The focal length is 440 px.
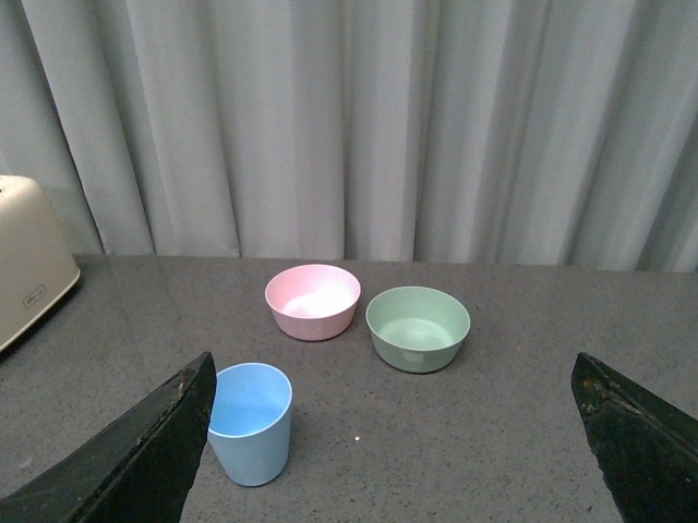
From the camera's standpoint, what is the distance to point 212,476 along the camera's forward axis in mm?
378

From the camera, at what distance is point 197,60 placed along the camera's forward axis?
55.4cm

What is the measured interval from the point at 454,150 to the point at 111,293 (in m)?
0.543

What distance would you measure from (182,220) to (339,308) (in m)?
0.297

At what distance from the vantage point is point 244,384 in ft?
1.280

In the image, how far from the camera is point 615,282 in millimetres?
651

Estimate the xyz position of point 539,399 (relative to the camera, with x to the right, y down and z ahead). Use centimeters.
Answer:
(19.9, 13.9, 45.3)

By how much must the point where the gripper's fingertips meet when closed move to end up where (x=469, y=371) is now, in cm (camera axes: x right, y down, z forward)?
(12.7, 9.5, 38.8)

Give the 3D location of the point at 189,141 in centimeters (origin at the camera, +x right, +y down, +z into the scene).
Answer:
(-22.4, -17.6, 60.4)

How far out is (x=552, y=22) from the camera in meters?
0.556

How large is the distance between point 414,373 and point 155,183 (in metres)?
0.480

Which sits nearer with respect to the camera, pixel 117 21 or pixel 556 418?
pixel 556 418

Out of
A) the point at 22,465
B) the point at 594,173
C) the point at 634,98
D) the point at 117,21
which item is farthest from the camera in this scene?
the point at 594,173

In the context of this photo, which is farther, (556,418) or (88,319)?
(88,319)

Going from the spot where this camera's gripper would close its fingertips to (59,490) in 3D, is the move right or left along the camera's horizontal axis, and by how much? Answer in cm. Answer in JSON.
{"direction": "left", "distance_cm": 4.9}

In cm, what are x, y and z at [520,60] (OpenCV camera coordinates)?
(22.8, -27.6, 57.5)

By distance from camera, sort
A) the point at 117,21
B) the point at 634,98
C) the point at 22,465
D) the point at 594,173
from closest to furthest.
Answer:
the point at 22,465 < the point at 117,21 < the point at 634,98 < the point at 594,173

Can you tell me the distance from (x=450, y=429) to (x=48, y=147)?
658 mm

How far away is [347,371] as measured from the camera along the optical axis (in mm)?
490

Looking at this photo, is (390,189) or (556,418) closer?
(556,418)

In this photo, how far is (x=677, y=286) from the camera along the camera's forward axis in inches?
25.26

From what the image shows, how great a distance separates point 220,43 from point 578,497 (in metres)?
0.637

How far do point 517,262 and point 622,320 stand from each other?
0.655 ft

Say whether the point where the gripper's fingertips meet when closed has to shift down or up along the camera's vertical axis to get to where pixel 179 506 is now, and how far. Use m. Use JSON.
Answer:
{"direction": "down", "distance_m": 0.024}

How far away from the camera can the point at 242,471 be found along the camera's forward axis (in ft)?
1.152

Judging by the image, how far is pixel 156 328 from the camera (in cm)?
55.7

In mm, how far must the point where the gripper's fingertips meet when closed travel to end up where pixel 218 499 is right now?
334
